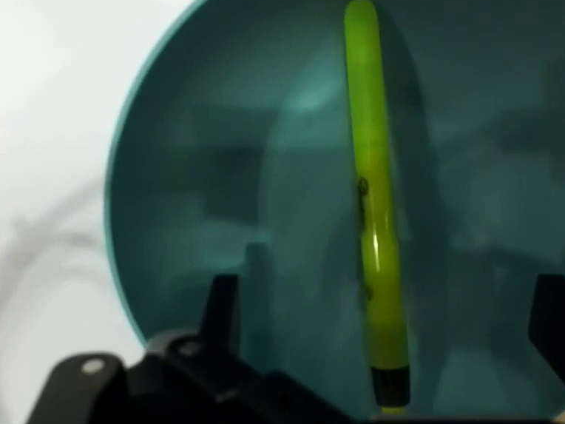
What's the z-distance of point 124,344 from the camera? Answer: 9.7 inches
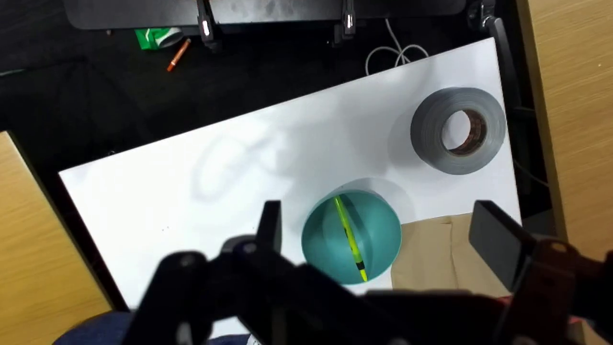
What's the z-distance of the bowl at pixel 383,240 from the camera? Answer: 25.2 inches
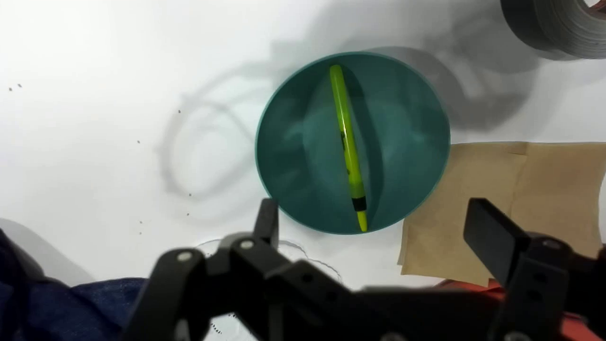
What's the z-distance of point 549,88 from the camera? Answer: 14.1 inches
